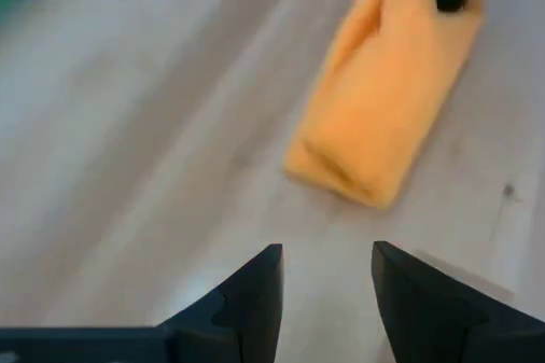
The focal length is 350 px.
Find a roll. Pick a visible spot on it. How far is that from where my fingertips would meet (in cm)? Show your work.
Where the fingertips would meet: pixel (326, 258), depth ~ 11.0 cm
Roll: pixel (382, 102), depth ~ 16.7 cm
Forward = object depth - fingertip depth = 16.7 - 11.0 = 5.7 cm
Right of the fingertips ~ 3.2 cm
Down from the fingertips ~ -6.5 cm
Distance = sqrt(forward**2 + right**2 + down**2) = sqrt(5.7**2 + 3.2**2 + (-6.5)**2) = 9.2 cm
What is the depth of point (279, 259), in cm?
9.3
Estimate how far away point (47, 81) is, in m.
0.220
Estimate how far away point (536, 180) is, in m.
0.174
